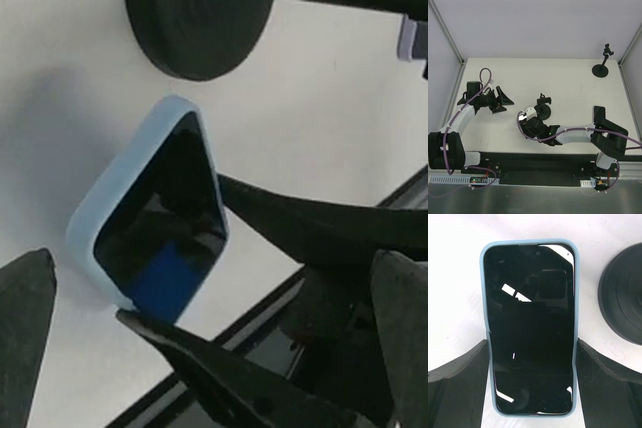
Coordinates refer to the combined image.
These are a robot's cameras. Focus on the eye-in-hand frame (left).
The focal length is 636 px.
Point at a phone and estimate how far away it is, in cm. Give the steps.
Pixel: (155, 210)
Endpoints: (107, 290), (209, 153)
Apparent size = √((209 - 107)² + (290 - 153)²) = 171 px
Real size ≈ 7.3 cm
Distance from the camera = focal length · real size / apparent size = 636 · 7.3 / 171 = 27.2 cm
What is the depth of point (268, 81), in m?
0.42
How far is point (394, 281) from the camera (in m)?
0.13
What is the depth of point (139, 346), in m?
0.38
